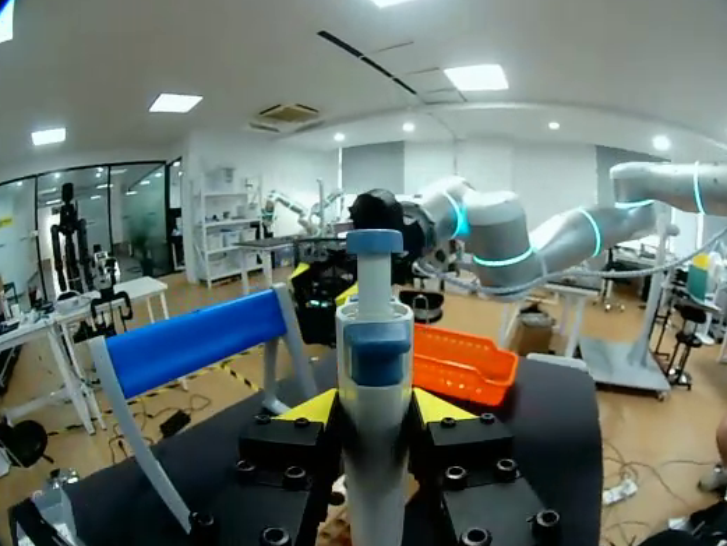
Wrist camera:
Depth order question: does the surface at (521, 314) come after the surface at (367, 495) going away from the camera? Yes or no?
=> yes
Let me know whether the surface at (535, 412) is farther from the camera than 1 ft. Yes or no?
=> yes
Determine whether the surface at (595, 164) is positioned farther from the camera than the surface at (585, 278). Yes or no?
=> yes
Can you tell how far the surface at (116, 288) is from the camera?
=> around 4.6 ft
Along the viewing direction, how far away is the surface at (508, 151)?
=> around 14.7 ft
